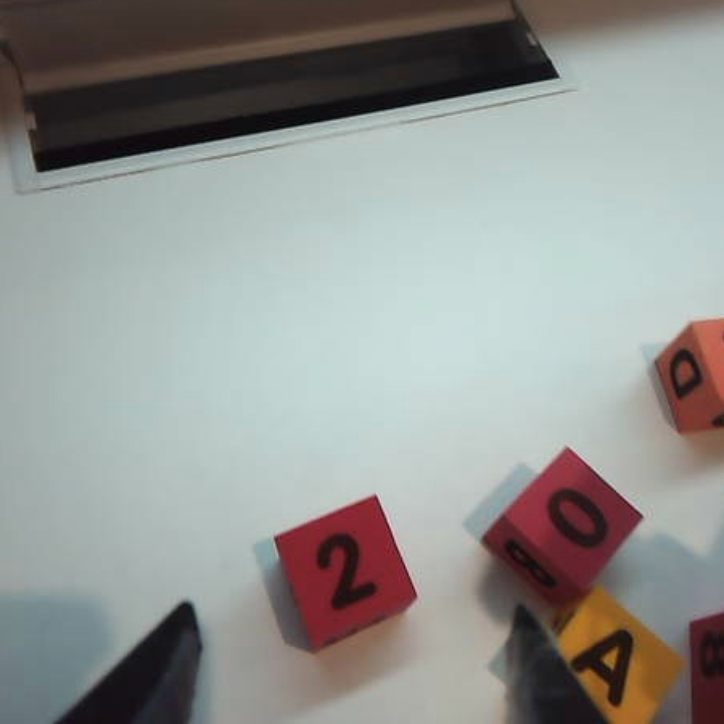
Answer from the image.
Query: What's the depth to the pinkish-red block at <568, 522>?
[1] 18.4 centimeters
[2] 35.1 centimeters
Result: 2
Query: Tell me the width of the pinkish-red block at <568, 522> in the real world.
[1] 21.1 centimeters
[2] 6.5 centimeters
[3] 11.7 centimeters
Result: 2
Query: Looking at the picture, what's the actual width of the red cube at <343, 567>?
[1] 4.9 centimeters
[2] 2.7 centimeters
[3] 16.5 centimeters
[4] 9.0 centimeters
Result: 1
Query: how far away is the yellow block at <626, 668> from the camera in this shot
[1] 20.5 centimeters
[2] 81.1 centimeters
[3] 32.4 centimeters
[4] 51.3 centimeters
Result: 3
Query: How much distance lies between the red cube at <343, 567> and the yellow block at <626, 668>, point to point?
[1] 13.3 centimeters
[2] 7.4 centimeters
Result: 1
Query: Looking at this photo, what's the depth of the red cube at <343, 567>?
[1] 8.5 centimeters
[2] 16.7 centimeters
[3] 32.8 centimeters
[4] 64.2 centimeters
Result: 3
